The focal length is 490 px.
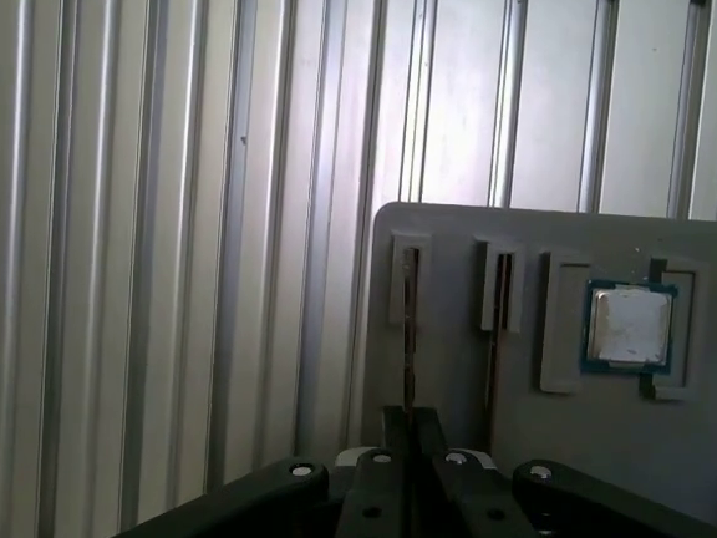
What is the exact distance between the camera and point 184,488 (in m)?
0.230

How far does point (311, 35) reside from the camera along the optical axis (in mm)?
217

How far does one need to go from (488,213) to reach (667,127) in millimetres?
88

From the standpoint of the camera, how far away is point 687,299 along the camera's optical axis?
0.642 ft

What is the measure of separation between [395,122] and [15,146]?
174 mm

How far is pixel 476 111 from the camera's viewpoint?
21.4 cm

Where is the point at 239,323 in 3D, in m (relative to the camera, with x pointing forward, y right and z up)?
(0.225, -0.054, -0.025)

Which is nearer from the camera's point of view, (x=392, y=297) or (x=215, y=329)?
(x=392, y=297)

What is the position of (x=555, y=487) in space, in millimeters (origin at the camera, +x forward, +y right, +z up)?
(98, 40, -44)

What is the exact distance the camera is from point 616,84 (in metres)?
0.209

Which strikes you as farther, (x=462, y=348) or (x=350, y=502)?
(x=462, y=348)

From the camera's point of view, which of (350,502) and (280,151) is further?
(280,151)

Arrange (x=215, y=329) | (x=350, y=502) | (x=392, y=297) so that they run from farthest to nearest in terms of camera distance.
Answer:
(x=215, y=329), (x=392, y=297), (x=350, y=502)

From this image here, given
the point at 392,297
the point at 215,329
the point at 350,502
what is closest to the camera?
the point at 350,502

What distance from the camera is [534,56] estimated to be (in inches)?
8.32

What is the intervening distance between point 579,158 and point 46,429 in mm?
275

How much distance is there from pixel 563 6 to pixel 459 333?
0.149 metres

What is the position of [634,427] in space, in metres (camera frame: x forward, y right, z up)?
(0.207, 0.119, -0.069)

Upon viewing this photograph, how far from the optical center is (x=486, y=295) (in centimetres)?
19.4

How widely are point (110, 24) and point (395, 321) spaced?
0.606 ft

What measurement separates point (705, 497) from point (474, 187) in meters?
0.168

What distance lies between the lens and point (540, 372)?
20.3 cm

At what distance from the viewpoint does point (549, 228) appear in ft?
0.673
